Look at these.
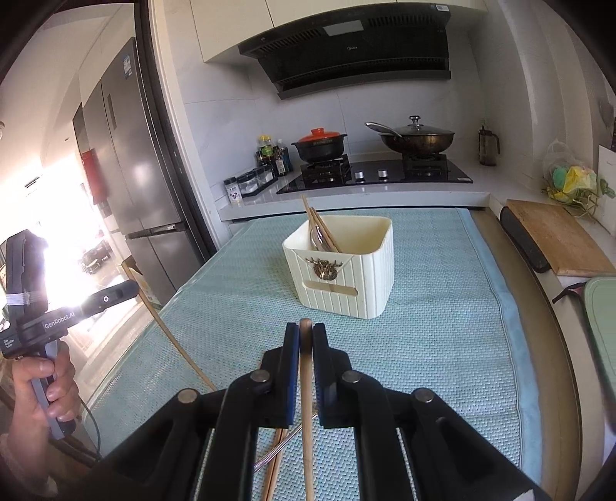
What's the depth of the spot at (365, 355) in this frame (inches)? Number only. 12.3
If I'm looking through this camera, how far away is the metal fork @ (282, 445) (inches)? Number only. 8.7
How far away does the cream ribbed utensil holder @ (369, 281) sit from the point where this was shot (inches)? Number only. 12.6
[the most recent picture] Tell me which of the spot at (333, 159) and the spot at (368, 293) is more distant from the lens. spot at (333, 159)
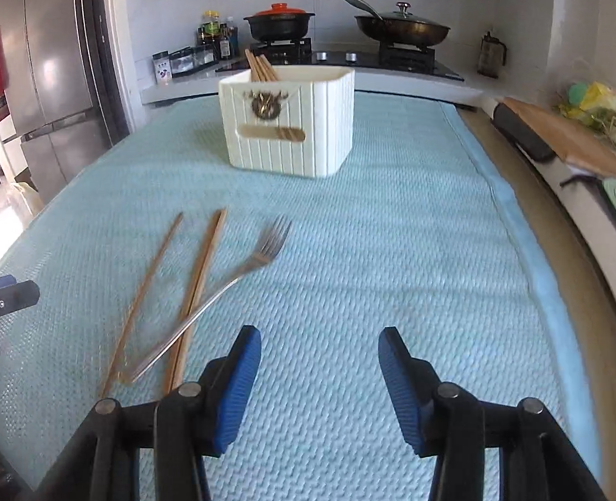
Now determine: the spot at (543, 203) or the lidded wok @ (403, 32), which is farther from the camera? lidded wok @ (403, 32)
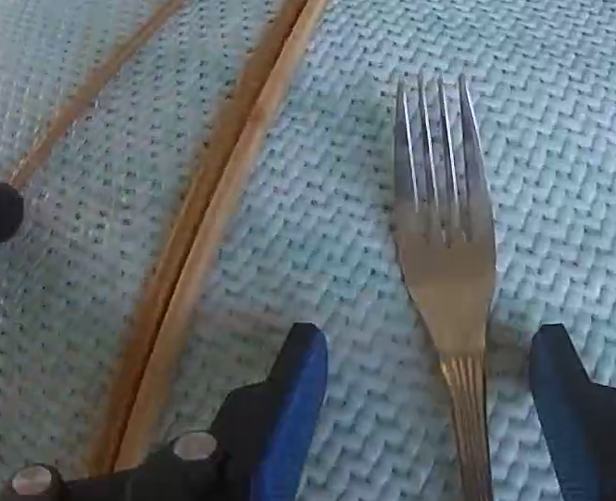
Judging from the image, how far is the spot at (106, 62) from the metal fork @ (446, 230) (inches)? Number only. 5.7
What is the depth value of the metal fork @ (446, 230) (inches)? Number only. 5.4
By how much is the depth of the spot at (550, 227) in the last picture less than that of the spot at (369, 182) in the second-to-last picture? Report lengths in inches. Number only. 8.7
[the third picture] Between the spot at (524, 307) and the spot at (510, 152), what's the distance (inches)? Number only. 1.8
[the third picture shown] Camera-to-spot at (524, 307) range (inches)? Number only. 4.9
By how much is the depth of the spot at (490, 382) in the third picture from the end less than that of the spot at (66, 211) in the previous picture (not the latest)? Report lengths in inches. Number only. 6.2
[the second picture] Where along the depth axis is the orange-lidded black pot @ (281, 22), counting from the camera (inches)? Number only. 29.7
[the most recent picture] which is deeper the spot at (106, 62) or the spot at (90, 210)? spot at (106, 62)
